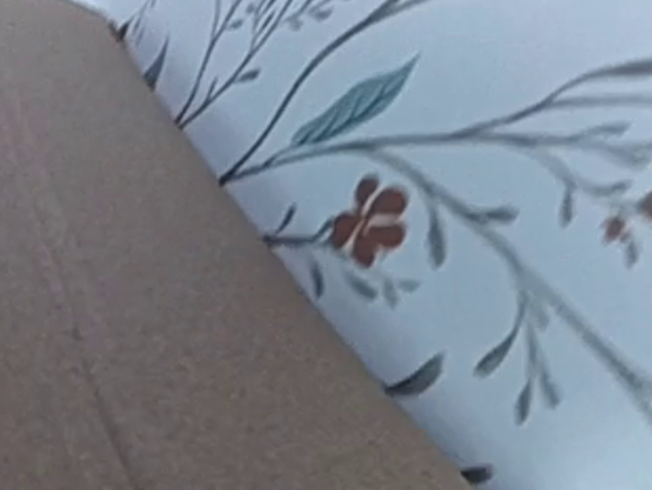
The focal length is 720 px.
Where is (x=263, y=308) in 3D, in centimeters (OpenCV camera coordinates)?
(-1.0, 1.0, 10.9)

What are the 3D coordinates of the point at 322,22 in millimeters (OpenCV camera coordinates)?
(-1, -43, 136)

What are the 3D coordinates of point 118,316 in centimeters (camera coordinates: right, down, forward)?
(-2.5, 0.8, 8.3)

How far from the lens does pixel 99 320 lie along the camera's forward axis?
8.1cm

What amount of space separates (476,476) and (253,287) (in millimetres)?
45

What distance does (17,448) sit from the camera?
0.187 ft

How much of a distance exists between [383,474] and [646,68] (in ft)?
0.213

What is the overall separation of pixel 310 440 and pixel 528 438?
3.0cm

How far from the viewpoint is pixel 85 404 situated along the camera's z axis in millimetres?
67

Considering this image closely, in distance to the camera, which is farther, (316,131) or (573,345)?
(316,131)

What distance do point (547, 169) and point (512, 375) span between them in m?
0.029

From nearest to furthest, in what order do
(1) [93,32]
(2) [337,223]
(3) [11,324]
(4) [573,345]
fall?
(3) [11,324], (4) [573,345], (2) [337,223], (1) [93,32]

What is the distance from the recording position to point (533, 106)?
0.101 meters

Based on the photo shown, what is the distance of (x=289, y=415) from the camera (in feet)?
0.288

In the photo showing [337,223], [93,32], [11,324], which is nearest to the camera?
[11,324]

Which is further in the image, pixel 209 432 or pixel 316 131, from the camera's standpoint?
pixel 316 131

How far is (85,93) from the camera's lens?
137mm

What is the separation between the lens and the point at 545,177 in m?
0.097

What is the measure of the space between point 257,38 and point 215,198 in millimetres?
37

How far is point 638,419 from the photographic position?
0.270ft

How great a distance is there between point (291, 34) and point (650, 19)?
0.074 meters

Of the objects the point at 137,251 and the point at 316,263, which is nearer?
the point at 137,251

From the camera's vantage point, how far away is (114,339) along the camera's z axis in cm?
7.9
